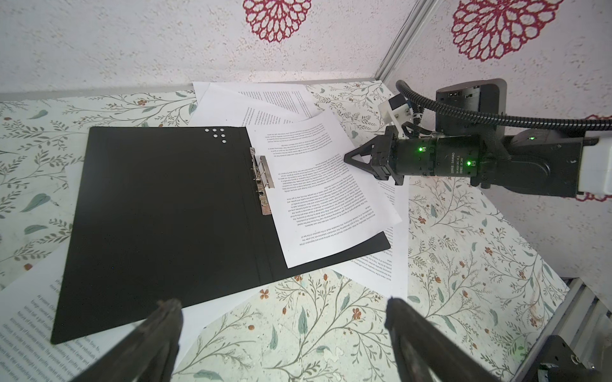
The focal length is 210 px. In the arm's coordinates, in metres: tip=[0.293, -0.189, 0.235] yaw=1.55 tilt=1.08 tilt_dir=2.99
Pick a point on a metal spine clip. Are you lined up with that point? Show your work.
Metal spine clip: pixel (262, 178)
Going straight down, the gripper lands at: (243, 333)
Offset right in the image: about 0.009 m
Offset up in the image: about 0.235 m
Image right, in the arm's axes = (cos(yaw), sin(yaw)) = (cos(1.55), sin(1.55)) = (0.021, 1.000)
Image up, in the arm's axes = (-sin(yaw), cos(yaw)) = (-1.000, 0.021)
Move = offset right * image right + offset up * image up = 0.009 * (0.021, 1.000) + 0.235 * (-1.000, 0.021) = (-0.235, 0.014) m
Goal = tip + move = (0.293, -0.189) + (-0.235, 0.014) = (0.058, -0.175) m
Distance to move = sqrt((-0.235)^2 + 0.014^2) = 0.235 m
Lined up (within 0.02 m)? 0.235 >= 0.02, so no
